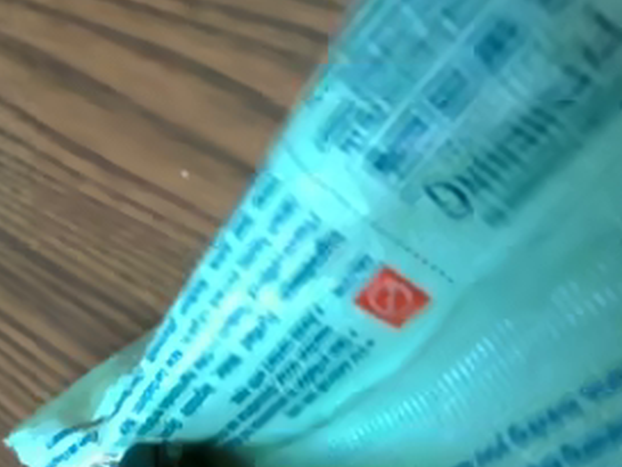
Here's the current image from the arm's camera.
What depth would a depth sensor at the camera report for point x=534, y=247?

In this image, the depth of point x=534, y=247 is roughly 7.6 cm.

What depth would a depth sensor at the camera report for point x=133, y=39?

In this image, the depth of point x=133, y=39 is roughly 10.6 cm.

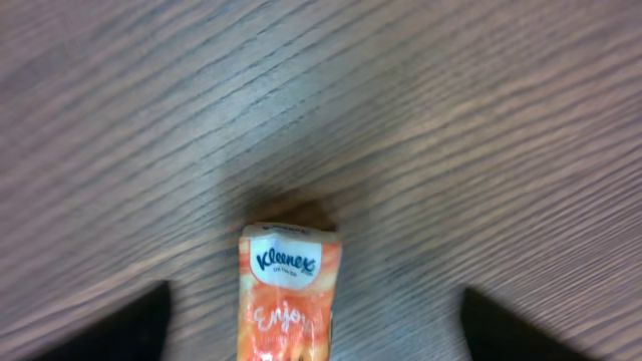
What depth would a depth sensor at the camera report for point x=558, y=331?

In this image, the depth of point x=558, y=331 is roughly 20.6 cm.

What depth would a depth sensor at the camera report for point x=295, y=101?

In this image, the depth of point x=295, y=101 is roughly 17.7 cm.

